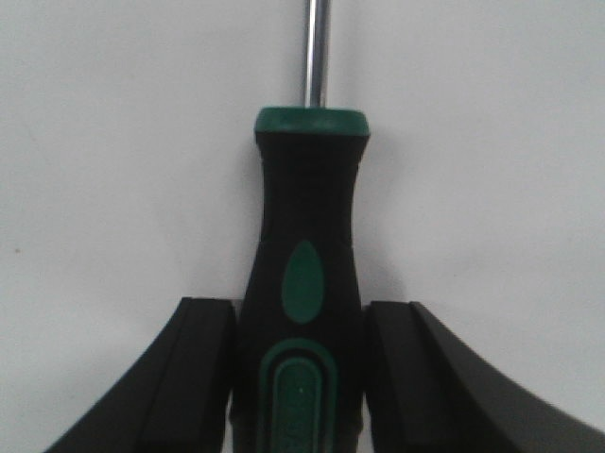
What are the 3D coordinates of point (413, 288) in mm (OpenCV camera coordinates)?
(31, 22, 130)

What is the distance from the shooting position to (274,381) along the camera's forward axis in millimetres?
96

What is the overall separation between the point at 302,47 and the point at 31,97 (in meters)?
0.068

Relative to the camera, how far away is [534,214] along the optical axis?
12.7cm

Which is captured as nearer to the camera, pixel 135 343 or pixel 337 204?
pixel 337 204

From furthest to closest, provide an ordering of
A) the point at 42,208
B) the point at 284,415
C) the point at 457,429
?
the point at 42,208
the point at 284,415
the point at 457,429

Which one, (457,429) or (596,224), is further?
(596,224)

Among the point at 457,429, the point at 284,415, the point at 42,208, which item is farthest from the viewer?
the point at 42,208

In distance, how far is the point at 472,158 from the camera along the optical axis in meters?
0.124

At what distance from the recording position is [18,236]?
0.388 feet

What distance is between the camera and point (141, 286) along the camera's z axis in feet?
0.415

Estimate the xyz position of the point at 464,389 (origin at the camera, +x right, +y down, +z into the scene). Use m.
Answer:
(0.025, 0.028, 0.073)

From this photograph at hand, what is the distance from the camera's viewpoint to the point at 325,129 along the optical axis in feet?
0.309

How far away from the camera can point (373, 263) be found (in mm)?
127

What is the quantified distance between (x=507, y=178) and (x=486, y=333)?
4.6cm

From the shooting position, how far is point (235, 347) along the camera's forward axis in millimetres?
103

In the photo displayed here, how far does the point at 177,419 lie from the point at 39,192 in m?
0.075

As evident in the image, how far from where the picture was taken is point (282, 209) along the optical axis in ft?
0.328

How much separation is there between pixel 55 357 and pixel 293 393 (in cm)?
6.6

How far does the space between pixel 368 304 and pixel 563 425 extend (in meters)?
0.056

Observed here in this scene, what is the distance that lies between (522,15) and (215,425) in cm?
12.1

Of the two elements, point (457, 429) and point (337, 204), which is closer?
point (457, 429)

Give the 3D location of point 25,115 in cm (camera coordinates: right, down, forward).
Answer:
(-6.8, -2.3, 11.6)
